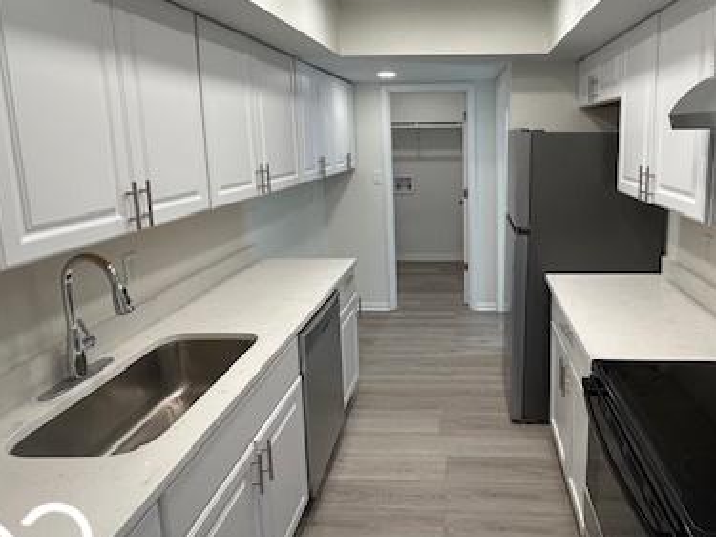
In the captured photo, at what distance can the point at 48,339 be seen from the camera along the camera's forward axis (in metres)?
1.80

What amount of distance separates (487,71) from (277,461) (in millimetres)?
3190

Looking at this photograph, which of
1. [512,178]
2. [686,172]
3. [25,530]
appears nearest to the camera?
[25,530]

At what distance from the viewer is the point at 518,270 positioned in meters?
2.67

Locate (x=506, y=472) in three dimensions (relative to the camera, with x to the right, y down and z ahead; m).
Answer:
(0.78, 1.02, 2.55)

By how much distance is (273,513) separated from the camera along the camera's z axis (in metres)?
1.98

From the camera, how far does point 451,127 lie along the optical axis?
603 cm

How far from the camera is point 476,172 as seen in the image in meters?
4.38

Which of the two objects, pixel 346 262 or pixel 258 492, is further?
pixel 346 262

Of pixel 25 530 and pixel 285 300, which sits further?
pixel 285 300

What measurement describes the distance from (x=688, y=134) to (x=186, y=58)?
181cm

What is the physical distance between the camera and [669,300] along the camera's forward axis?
209 cm

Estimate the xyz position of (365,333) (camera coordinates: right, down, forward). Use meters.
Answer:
(0.12, 0.54, 4.47)

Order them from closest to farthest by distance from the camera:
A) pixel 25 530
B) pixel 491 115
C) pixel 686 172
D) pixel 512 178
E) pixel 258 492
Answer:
pixel 25 530, pixel 686 172, pixel 258 492, pixel 512 178, pixel 491 115

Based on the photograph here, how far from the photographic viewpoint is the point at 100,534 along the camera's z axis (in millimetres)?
1110

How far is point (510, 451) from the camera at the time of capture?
106 inches

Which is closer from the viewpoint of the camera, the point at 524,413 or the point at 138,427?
the point at 138,427

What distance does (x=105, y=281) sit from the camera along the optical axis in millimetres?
2033

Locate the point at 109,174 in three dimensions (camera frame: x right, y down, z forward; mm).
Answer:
(-685, -282, 1574)

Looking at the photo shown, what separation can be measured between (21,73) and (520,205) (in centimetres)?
214

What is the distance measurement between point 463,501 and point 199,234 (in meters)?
1.82

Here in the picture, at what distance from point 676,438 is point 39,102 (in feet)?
5.74

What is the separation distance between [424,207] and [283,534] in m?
4.96
